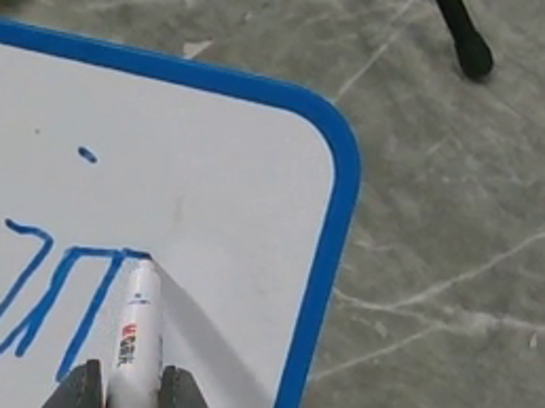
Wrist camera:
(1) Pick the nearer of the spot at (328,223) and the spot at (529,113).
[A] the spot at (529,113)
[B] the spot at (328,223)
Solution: B
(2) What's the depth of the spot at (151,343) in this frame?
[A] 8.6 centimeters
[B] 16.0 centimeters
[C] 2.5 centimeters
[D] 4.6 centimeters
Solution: B
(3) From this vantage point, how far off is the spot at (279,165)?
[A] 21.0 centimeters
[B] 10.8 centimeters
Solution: A
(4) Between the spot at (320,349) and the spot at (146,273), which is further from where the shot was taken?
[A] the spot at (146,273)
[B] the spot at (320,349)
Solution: B
